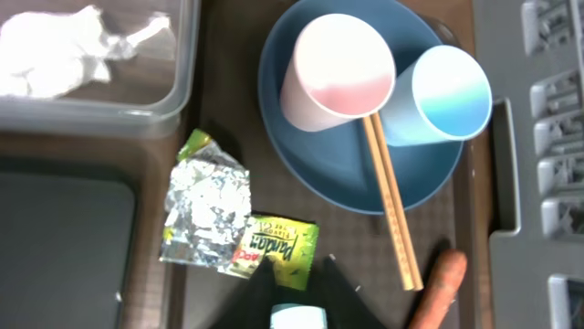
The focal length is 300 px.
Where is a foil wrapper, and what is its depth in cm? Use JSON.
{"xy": [207, 204], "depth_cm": 22.5}
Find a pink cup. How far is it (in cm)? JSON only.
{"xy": [339, 80], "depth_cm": 24.1}
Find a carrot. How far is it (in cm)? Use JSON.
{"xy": [449, 270], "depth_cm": 28.2}
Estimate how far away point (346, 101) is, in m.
0.232
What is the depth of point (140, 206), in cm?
23.4
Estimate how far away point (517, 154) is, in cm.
31.4
